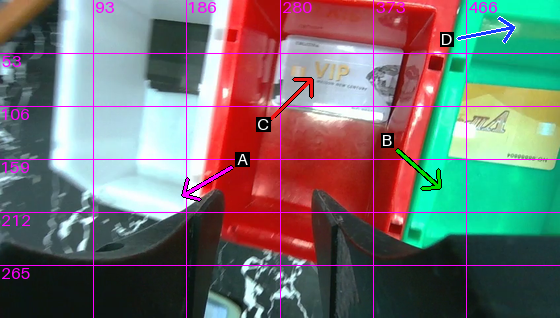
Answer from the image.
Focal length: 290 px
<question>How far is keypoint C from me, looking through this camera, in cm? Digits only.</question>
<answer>22.4</answer>
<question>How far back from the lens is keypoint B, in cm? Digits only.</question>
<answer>21.6</answer>
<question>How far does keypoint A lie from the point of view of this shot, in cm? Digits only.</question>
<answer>24.6</answer>
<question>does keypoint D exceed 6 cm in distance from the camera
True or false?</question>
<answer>True</answer>
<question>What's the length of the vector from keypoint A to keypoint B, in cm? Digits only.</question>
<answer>20.7</answer>
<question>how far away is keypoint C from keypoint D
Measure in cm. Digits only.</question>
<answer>12.4</answer>
